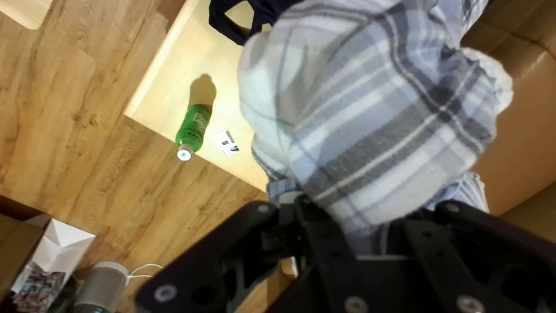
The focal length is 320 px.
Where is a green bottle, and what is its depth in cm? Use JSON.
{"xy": [193, 128], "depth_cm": 77.6}
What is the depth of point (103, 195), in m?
1.635
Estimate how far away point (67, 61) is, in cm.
125.4
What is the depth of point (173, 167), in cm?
154.9
